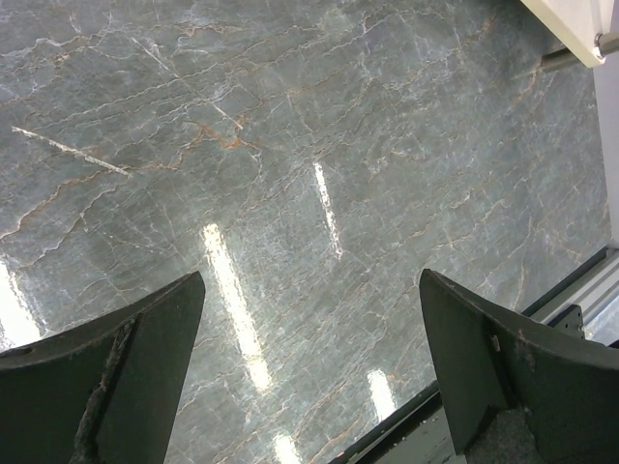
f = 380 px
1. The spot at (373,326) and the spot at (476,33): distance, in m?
0.358 m
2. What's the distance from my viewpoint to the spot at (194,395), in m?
0.279 m
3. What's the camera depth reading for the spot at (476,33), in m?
0.440 m
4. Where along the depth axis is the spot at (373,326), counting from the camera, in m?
0.368 m
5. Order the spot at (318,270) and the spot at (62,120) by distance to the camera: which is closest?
The spot at (62,120)
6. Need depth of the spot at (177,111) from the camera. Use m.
0.267 m
